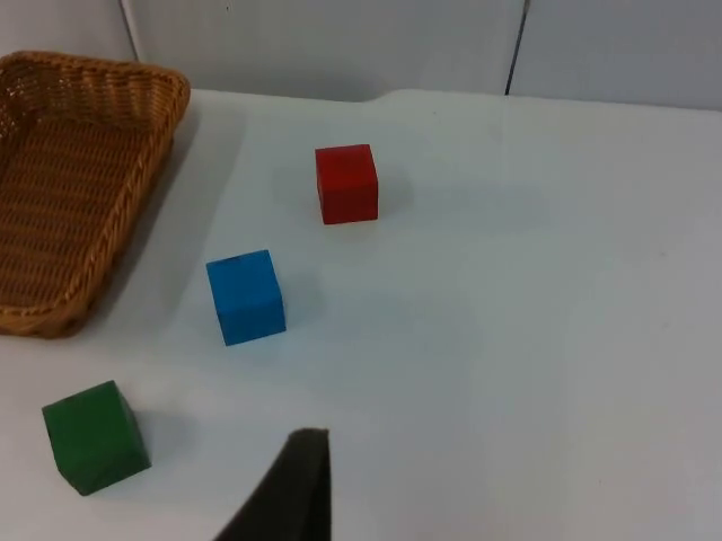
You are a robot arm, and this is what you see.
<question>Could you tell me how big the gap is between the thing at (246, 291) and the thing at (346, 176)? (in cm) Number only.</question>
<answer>7.6</answer>
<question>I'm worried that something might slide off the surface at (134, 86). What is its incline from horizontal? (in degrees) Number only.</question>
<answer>70</answer>
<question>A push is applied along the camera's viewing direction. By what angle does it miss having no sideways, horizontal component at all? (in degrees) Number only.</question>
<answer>37</answer>
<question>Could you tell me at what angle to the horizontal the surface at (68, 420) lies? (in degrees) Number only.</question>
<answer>1</answer>
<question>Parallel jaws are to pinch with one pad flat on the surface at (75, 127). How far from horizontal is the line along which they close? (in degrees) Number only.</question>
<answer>90</answer>
